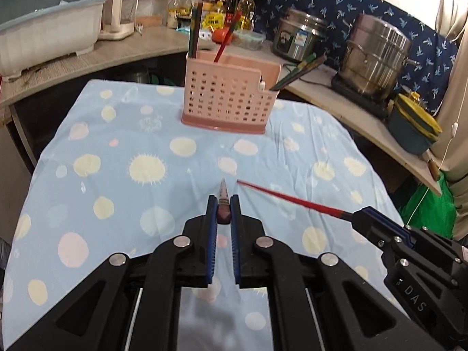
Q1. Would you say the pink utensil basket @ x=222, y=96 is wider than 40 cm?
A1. nope

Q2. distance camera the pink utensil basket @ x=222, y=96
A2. approximately 39.8 cm

